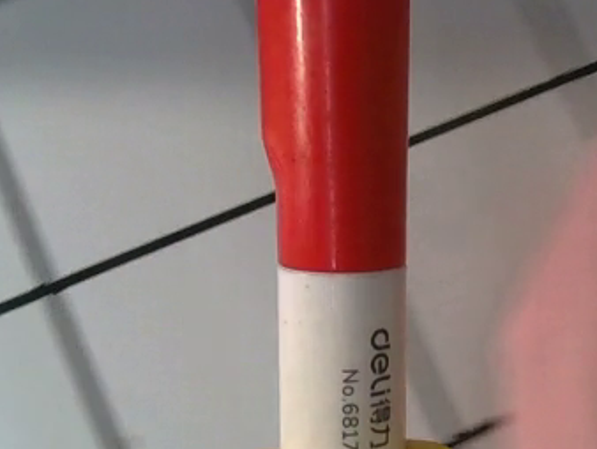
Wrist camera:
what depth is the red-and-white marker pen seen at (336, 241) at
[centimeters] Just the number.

7.6

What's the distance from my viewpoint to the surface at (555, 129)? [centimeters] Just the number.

25.3

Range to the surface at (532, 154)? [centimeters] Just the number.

25.0

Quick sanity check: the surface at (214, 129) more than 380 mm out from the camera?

nope

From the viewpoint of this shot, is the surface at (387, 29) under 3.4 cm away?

nope

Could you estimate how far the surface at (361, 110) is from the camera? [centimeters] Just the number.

7.4

